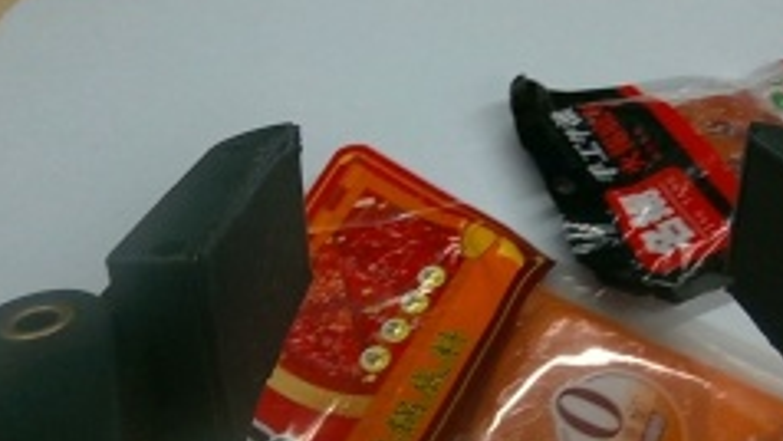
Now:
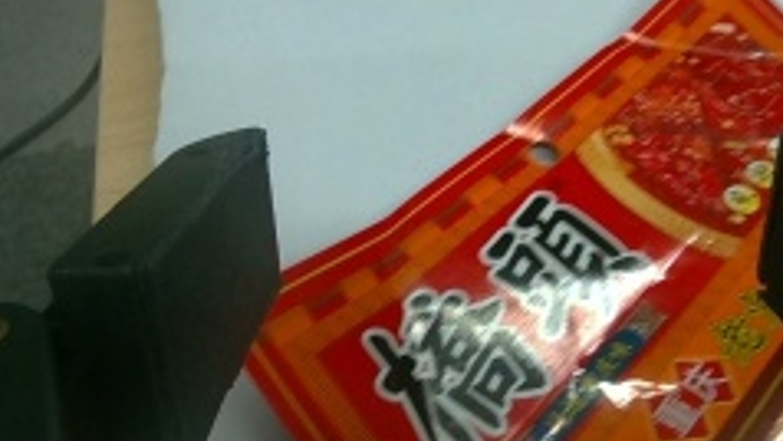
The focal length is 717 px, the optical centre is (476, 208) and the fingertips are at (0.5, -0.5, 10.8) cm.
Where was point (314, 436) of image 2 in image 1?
out of view
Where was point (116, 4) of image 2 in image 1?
out of view
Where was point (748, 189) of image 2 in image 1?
[381, 347]
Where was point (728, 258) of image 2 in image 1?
[361, 416]
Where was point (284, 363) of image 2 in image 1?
out of view
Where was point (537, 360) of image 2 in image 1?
out of view
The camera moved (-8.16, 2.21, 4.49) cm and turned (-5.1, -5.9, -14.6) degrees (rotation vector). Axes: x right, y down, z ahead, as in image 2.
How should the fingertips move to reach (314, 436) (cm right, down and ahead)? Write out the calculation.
Same point in image 1: out of view, so can't triangulate
Estimated depth ≈ 12.4 cm
Right of the camera = (x − centre x) × depth / focal length = (314 − 476) × 12.4 / 717 = -2.8 cm
Down from the camera = (y − centre y) × depth / focal length = (436 − 208) × 12.4 / 717 = 3.9 cm
From the fingertips = (right, down, depth) − fingertips = (-2.8, 3.9, 12.4) − (0.5, -0.5, 10.8) = (-3.3, 4.4, 1.6) cm
Between the fingers? no
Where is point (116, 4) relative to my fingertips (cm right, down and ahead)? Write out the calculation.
Same point in image 1: out of view, so can't triangulate
Estimated depth ≈ 21.0 cm
Right of the camera = (x − centre x) × depth / focal length = (116 − 476) × 21.0 / 717 = -10.5 cm
Down from the camera = (y − centre y) × depth / focal length = (4 − 208) × 21.0 / 717 = -6.0 cm
From the fingertips = (right, down, depth) − fingertips = (-10.5, -6.0, 21.0) − (0.5, -0.5, 10.8) = (-11.0, -5.5, 10.2) cm
Between the fingers? no
